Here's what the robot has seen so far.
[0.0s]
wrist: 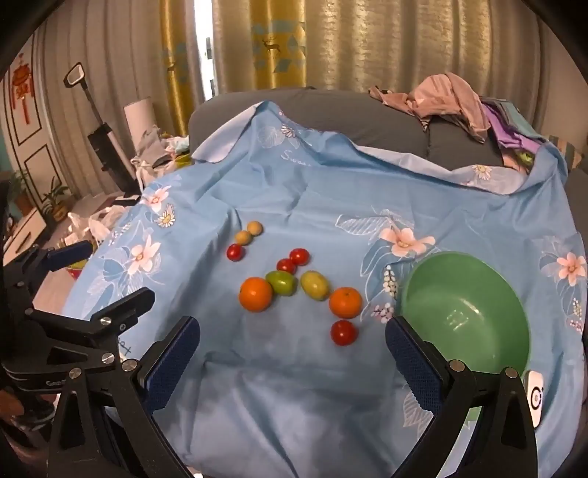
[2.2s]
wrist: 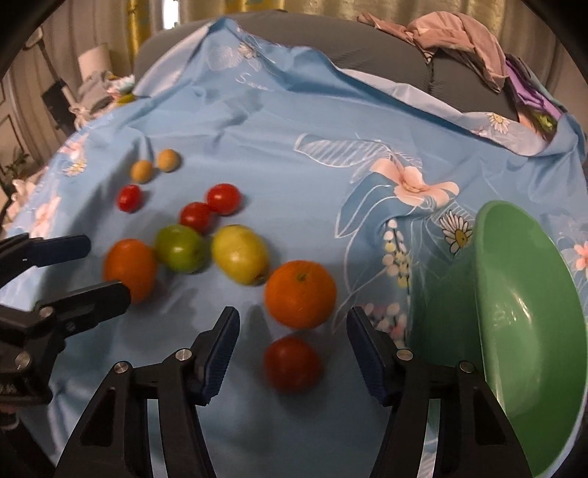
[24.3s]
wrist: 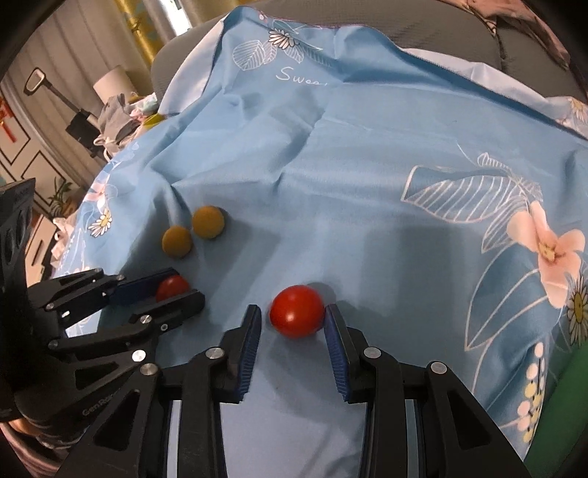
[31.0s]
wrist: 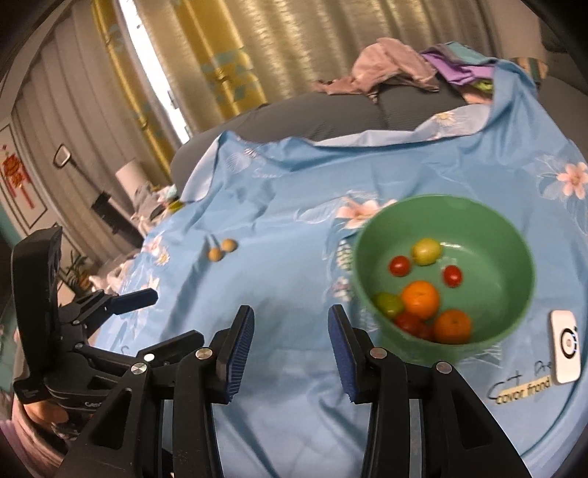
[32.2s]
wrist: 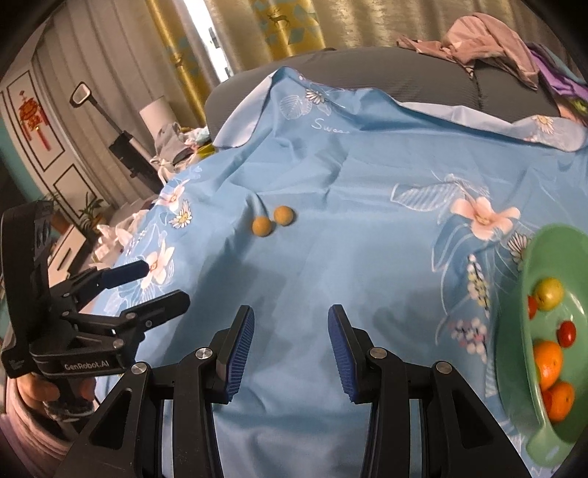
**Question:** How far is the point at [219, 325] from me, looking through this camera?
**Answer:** about 23.2 cm

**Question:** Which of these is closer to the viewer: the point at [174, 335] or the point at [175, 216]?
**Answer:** the point at [174, 335]

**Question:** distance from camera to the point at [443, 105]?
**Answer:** about 33.3 cm

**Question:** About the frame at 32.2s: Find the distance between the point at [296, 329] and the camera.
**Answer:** about 21.0 cm

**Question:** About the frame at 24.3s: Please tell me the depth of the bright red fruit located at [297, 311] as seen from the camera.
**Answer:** about 10.5 cm

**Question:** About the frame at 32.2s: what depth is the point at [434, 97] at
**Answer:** about 34.2 cm

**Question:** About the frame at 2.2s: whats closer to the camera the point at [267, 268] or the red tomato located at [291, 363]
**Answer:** the red tomato located at [291, 363]

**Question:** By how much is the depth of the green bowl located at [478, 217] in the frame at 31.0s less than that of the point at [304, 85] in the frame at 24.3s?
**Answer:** 7.4 cm

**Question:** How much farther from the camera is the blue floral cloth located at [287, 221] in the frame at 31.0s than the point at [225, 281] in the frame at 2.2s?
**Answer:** 25.7 cm

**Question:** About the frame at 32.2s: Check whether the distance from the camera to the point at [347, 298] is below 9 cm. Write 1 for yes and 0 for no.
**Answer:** 0

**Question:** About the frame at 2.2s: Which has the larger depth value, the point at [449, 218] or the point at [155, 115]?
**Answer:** the point at [155, 115]

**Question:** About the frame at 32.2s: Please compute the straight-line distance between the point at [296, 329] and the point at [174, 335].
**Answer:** about 15.2 cm

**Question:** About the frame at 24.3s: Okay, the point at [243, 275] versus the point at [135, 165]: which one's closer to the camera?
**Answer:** the point at [243, 275]

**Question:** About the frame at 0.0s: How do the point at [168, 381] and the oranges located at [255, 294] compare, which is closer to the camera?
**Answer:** the point at [168, 381]

